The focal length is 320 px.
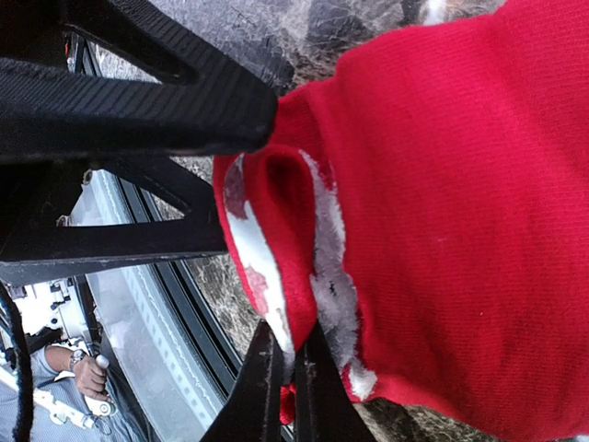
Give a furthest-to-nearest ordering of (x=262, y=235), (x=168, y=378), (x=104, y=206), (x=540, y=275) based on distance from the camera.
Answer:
(x=104, y=206) → (x=168, y=378) → (x=262, y=235) → (x=540, y=275)

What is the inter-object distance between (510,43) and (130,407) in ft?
3.309

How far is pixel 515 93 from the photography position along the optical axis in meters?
0.036

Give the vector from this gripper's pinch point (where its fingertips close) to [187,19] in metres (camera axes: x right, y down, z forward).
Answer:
(-0.043, -0.117, 0.032)

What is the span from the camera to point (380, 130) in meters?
0.053

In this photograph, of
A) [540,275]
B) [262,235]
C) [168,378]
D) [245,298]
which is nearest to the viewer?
[540,275]

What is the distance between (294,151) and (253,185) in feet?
0.039

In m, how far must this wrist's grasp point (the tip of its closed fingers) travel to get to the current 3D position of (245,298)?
0.043

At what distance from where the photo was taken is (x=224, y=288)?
0.131 meters

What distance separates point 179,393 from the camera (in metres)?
0.228

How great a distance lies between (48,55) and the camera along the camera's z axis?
5.2cm

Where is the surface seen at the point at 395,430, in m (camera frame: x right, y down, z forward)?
(0.034, 0.064, 0.078)

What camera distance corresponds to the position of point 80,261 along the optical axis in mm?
68

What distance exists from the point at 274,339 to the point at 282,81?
0.068m

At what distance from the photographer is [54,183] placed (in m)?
0.079

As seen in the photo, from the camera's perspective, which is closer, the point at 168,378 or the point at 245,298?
the point at 245,298

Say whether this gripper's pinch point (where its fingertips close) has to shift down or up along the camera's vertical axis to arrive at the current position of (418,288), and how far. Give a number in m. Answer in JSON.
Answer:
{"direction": "up", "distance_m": 0.018}

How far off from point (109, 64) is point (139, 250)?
0.710ft

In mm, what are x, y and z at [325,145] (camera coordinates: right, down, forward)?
(9, -16, 66)

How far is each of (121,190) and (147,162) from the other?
6.38 inches

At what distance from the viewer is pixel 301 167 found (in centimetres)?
6.9

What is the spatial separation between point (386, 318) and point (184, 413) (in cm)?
25.5

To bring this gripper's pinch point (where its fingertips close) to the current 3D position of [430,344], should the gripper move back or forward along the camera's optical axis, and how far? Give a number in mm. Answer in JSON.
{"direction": "back", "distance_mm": 26}

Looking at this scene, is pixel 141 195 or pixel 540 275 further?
pixel 141 195

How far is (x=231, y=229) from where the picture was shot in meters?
0.073

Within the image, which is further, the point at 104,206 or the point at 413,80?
the point at 104,206

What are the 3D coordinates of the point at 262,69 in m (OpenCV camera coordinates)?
(-0.007, -0.046, 0.088)
